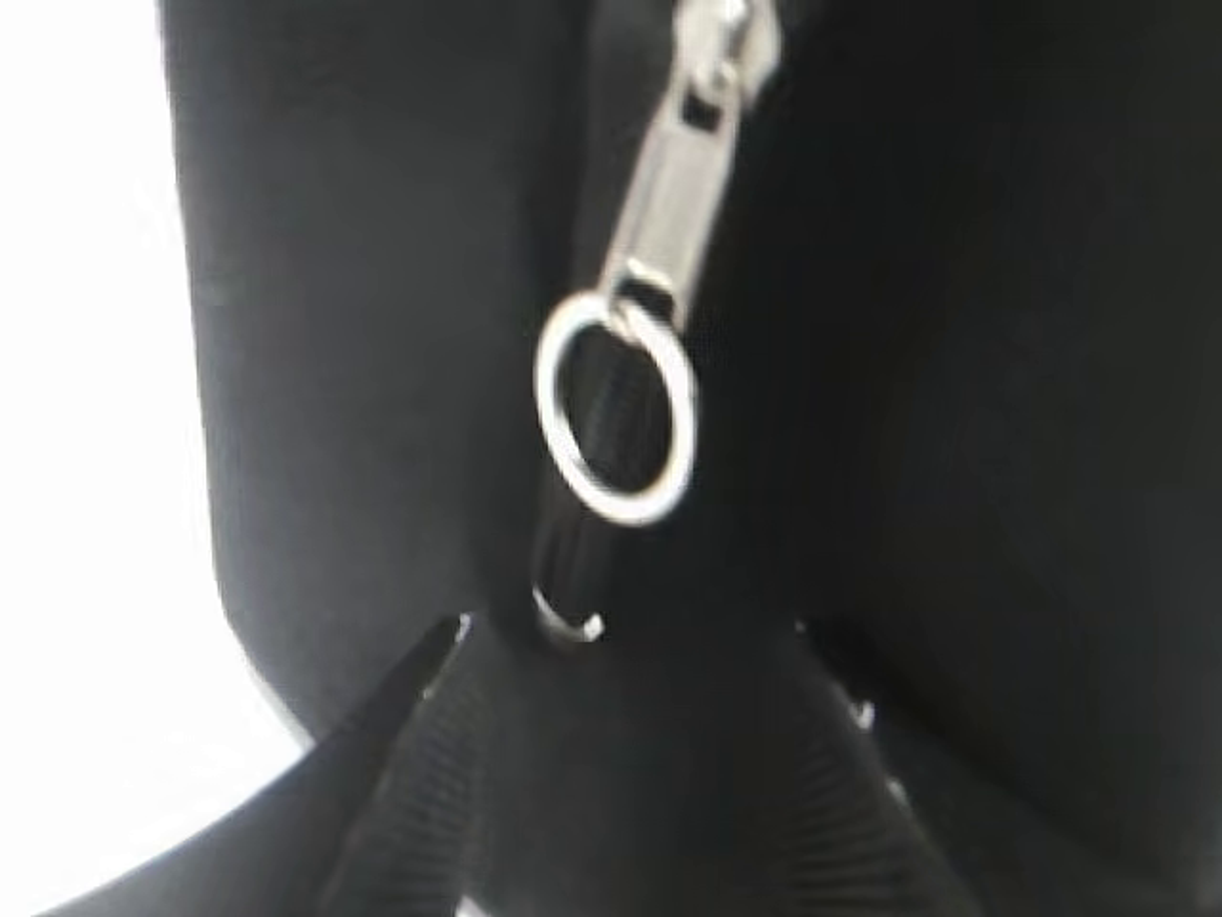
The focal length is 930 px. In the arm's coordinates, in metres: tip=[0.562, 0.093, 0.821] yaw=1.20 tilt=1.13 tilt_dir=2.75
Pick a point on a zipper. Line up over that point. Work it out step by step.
Zipper: at (669, 211)
Spot straight below the gripper: (631, 703)
Offset right in the picture ≈ 0.000 m
Offset up in the picture ≈ 0.024 m
Picture right, in the arm's axes = (cos(yaw), sin(yaw)) = (cos(1.20), sin(1.20)) = (0.362, 0.932)
Picture up, in the arm's axes = (-sin(yaw), cos(yaw)) = (-0.932, 0.362)
Move = offset right × picture right + offset up × picture up = 0.000 × (0.362, 0.932) + 0.024 × (-0.932, 0.362) = (-0.022, 0.009) m
Target = tip + move = (0.562, 0.093) + (-0.022, 0.009) = (0.540, 0.102) m
Length of the move = √((-0.022)² + 0.009²) = 0.024 m
Already lined up (within 0.02 m)? 0.024 ≥ 0.02, so no
